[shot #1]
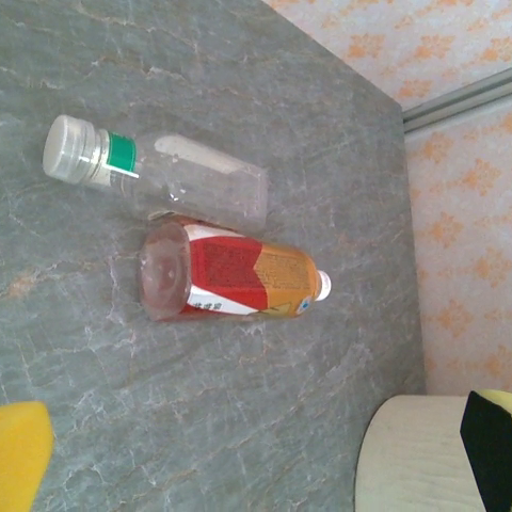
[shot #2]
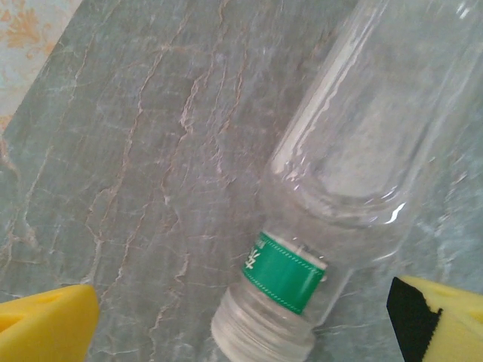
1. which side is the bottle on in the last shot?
Right.
